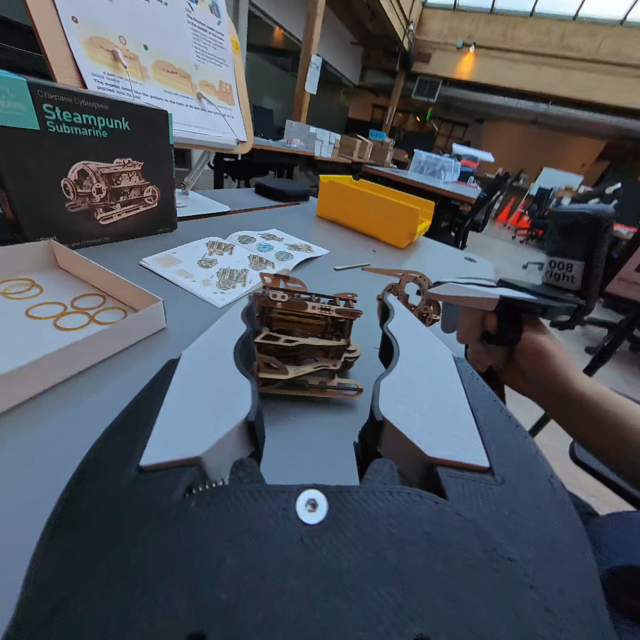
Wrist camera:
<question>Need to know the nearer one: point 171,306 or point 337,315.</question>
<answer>point 337,315</answer>
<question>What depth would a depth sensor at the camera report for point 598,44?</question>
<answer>183.6 inches</answer>
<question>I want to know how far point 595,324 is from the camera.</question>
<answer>89.0 inches</answer>
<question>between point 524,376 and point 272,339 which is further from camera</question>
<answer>point 524,376</answer>
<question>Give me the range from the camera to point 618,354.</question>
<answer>87.0 inches</answer>
